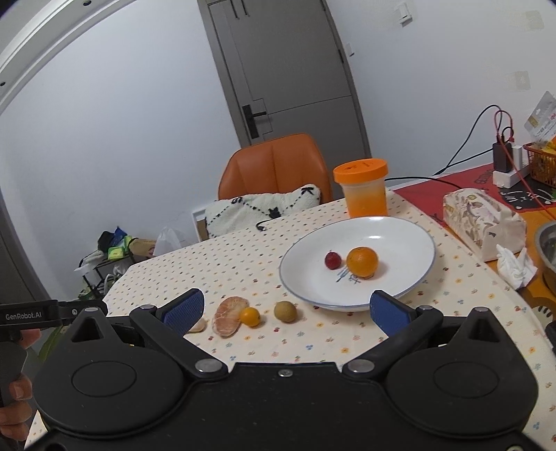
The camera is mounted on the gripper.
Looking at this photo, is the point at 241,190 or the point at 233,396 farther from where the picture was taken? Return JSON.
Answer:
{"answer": "point at 241,190"}
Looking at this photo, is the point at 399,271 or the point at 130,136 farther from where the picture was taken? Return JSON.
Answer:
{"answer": "point at 130,136"}
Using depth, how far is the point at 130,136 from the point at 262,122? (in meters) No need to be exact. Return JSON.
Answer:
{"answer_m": 1.0}
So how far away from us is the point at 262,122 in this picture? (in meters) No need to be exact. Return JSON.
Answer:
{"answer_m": 1.6}
